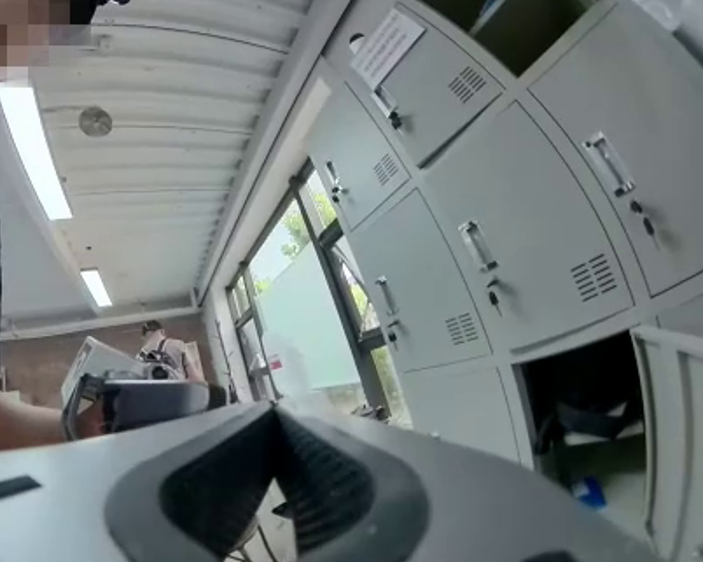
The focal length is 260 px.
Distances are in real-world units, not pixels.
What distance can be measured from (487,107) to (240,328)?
13.272 ft

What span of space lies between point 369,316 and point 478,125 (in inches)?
60.57

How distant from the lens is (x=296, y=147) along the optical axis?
1.935 meters

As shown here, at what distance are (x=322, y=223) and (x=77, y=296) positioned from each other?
3770 mm

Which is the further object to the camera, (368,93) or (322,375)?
(322,375)

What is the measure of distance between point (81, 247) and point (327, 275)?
2780mm

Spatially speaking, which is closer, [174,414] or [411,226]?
[174,414]

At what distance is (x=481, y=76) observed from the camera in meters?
0.467

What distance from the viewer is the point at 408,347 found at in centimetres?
72.8

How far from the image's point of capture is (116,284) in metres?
2.928

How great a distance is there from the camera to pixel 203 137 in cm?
172.7

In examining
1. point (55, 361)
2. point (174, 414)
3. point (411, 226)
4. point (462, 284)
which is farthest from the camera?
point (55, 361)

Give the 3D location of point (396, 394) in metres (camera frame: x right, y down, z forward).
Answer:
(0.335, 0.796, 1.833)

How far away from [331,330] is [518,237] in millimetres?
1838

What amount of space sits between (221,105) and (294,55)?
0.651m

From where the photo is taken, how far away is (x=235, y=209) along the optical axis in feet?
8.126

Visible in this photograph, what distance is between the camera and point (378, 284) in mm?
776

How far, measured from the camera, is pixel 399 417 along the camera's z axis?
181.1 centimetres

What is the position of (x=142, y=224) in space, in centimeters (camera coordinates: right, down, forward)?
(-219.4, -61.0, 221.8)

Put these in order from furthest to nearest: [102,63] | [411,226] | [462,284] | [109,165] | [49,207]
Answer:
1. [109,165]
2. [49,207]
3. [102,63]
4. [411,226]
5. [462,284]

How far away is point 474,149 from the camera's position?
52.0 centimetres

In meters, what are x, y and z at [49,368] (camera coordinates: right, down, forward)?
(-4.448, 1.432, 2.275)
